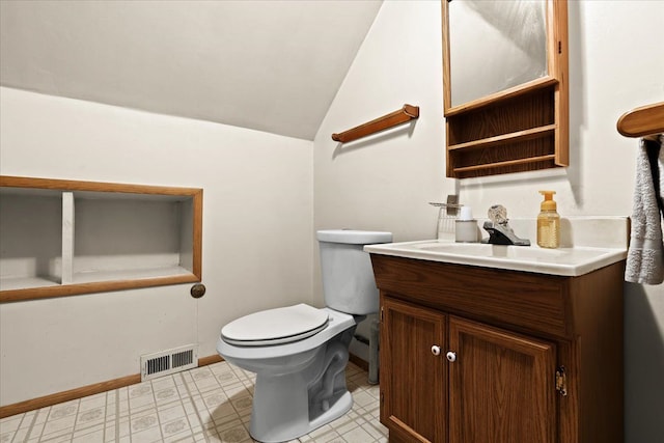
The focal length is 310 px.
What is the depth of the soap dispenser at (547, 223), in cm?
106.9
